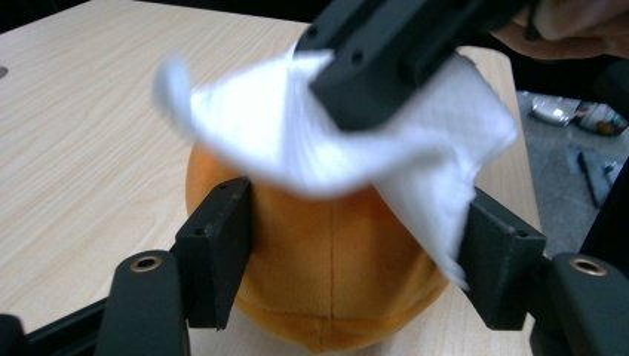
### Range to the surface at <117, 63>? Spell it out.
Thirty-five centimetres

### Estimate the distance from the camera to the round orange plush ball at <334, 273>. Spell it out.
Nine centimetres

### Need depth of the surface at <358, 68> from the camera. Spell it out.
Seven centimetres

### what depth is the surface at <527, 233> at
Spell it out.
Seven centimetres

